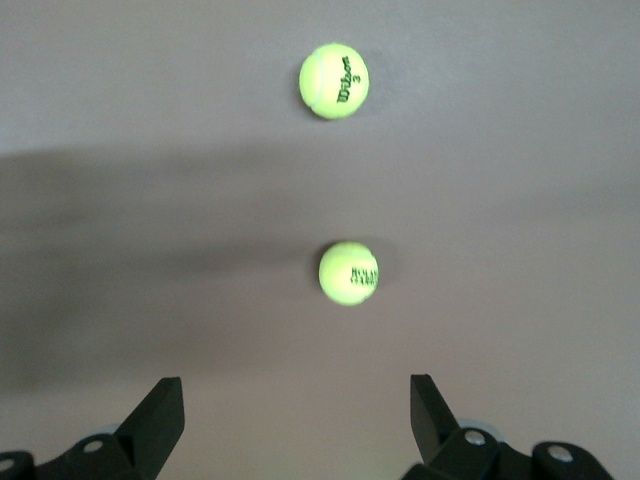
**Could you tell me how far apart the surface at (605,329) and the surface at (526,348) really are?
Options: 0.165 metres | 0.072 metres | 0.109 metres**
0.109 metres

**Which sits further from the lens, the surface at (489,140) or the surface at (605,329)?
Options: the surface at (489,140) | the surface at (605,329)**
the surface at (605,329)

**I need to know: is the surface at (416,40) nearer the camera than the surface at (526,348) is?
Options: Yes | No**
Yes

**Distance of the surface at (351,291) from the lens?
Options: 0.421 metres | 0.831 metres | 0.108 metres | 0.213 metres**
0.421 metres

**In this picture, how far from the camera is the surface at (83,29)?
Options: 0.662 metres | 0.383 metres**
0.383 metres

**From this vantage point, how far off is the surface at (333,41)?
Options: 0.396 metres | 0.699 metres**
0.396 metres

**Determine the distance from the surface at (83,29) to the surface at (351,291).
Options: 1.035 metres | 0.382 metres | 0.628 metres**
0.382 metres

